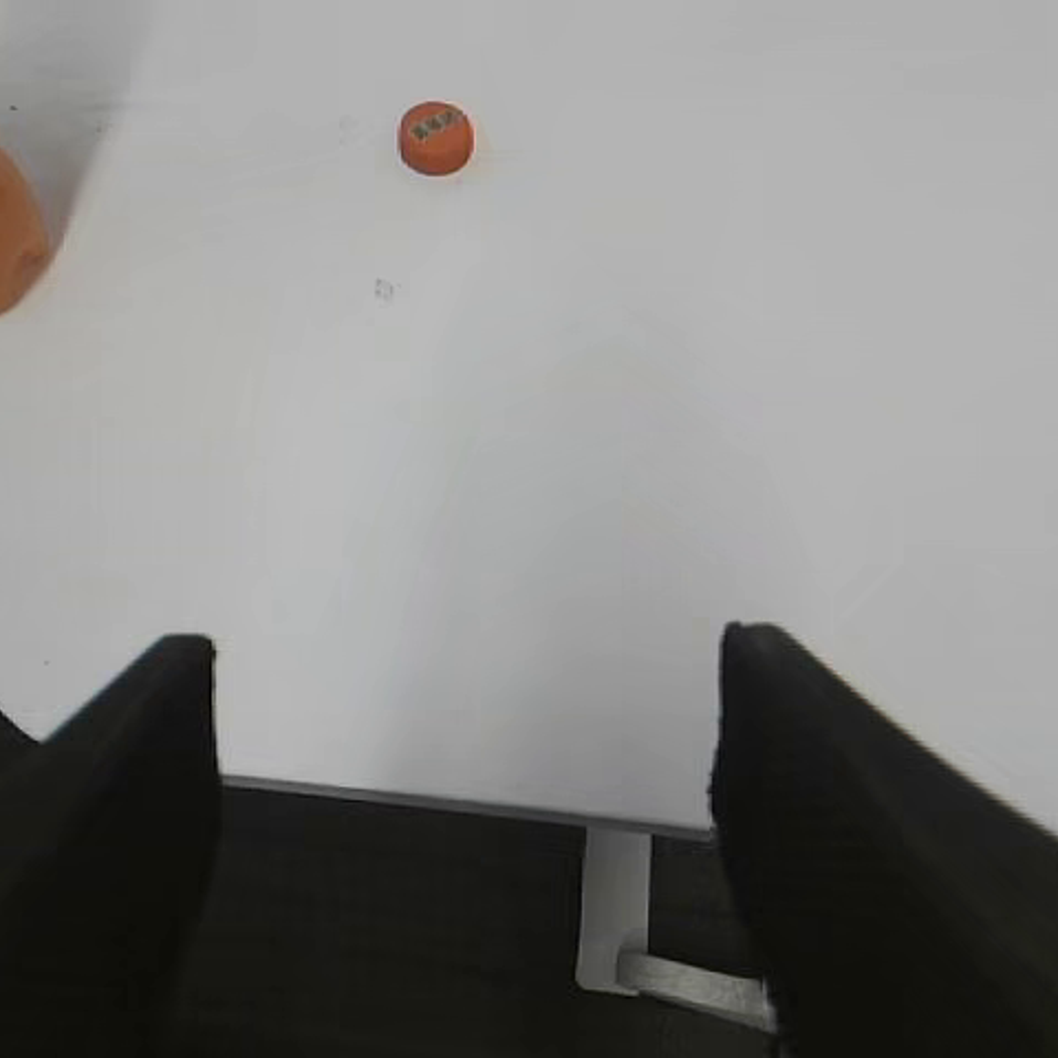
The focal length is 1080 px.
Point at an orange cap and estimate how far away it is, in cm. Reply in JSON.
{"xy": [433, 137], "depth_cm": 43.6}
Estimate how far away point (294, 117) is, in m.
0.459
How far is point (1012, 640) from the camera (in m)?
0.374
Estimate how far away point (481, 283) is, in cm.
42.7
